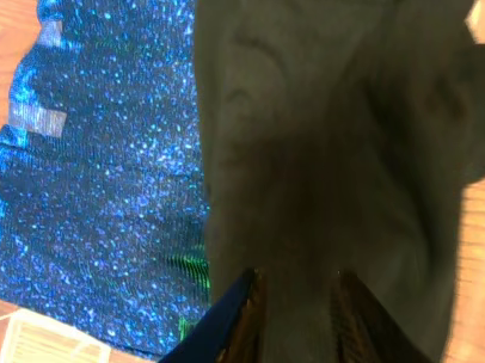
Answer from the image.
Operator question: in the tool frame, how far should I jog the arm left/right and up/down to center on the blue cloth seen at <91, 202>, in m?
Left by 0.097 m / down by 0.028 m

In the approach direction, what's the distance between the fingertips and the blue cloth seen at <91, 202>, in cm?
About 8.2 cm

